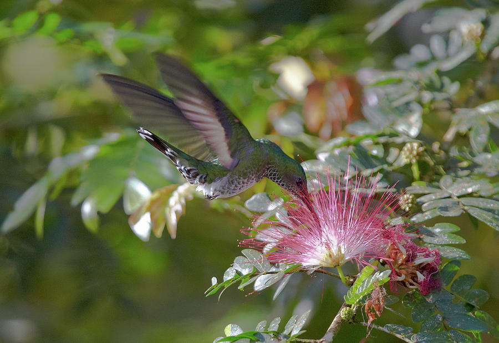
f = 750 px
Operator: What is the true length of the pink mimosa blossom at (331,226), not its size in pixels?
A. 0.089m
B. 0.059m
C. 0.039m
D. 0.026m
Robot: B. 0.059m
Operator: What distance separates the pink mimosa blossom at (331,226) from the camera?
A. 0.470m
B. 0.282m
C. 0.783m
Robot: B. 0.282m
